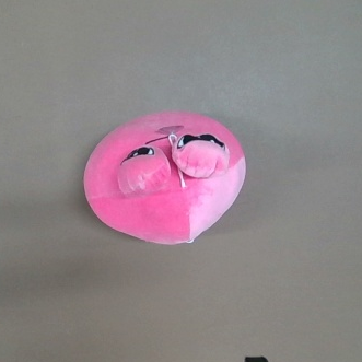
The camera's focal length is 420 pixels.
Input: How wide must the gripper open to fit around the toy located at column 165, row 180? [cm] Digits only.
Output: 17.7
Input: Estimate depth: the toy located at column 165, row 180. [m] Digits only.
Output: 0.388
